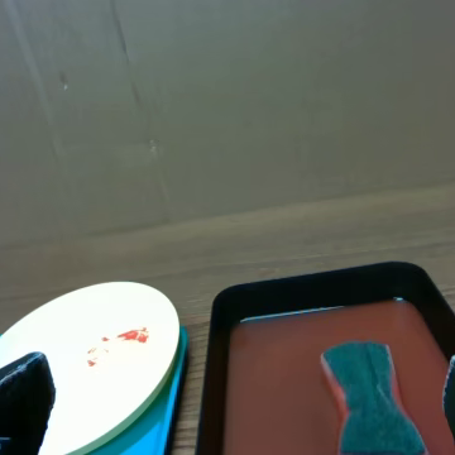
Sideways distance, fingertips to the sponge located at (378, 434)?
Right by 7.7 cm.
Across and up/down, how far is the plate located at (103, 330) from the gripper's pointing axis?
Left by 14.0 cm and down by 18.4 cm.
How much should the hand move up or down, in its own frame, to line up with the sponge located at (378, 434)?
Down by 14.1 cm.
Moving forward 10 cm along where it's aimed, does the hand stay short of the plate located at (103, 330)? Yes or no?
Yes.
